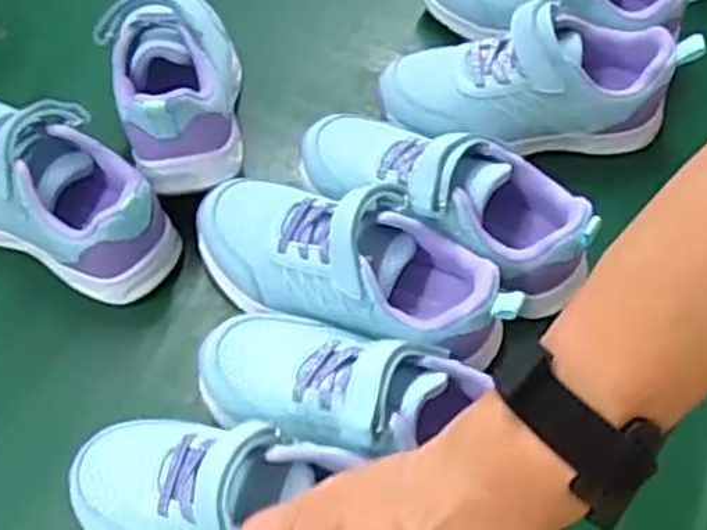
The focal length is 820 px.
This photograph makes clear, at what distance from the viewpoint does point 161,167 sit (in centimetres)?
48.9

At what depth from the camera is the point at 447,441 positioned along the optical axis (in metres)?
0.312

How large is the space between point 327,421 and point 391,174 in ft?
0.515

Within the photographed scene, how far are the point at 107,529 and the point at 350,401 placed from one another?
0.431ft

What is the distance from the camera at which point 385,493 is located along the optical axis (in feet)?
1.023

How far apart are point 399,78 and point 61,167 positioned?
0.707ft

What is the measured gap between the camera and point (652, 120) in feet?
1.746

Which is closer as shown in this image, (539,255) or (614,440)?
(614,440)

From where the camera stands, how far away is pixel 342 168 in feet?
1.639

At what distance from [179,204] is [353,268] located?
13.6 centimetres

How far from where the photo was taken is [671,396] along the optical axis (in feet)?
0.892

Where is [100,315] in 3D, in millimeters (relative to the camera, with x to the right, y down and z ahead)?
(-154, 31, 501)

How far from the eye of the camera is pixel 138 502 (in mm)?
381

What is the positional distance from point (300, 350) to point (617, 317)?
0.188 metres

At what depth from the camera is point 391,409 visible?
376 millimetres

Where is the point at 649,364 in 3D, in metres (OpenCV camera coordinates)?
(0.097, 0.033, 0.268)

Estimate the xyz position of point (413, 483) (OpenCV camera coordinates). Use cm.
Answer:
(2.3, 8.2, 30.8)

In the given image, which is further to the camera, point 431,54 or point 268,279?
point 431,54

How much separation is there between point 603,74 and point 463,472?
0.362 meters

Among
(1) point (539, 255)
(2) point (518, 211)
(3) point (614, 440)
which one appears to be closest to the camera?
(3) point (614, 440)

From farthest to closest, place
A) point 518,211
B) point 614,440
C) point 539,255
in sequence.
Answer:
point 518,211, point 539,255, point 614,440

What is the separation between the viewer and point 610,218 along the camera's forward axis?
22.33 inches

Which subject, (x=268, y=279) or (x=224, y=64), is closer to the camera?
(x=268, y=279)
